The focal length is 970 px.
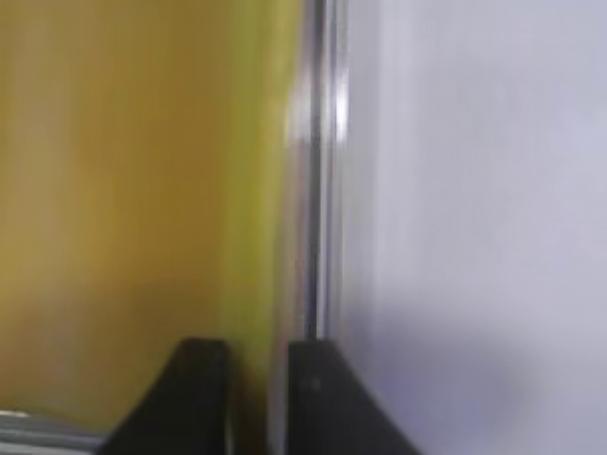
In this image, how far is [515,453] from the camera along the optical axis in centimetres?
17.9

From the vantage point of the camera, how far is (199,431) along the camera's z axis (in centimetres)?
9.2

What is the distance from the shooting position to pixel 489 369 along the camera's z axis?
180mm

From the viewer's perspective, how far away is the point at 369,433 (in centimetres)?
9.3

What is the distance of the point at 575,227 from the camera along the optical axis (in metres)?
0.176

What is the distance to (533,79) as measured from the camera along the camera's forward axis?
17.9 cm

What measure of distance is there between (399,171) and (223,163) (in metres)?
0.060

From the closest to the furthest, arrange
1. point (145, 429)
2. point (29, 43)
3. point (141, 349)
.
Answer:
1. point (145, 429)
2. point (141, 349)
3. point (29, 43)

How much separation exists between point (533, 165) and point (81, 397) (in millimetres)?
89

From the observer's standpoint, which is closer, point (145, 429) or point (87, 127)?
point (145, 429)

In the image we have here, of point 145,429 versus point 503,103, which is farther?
point 503,103

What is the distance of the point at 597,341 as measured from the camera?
175 millimetres

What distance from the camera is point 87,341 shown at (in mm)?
157

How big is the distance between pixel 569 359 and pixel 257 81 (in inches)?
3.34

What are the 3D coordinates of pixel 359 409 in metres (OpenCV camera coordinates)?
(0.006, 0.018, 0.098)

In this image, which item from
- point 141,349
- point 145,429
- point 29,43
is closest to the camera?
point 145,429

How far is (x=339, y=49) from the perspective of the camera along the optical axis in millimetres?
187

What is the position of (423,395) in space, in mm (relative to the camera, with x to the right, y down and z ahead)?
(22, 31, 184)

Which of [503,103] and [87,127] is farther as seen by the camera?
[503,103]

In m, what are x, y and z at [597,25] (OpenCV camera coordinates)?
(0.052, -0.036, 0.175)

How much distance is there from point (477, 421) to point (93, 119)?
8.8 cm

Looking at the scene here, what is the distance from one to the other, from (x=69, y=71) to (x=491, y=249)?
0.082 m
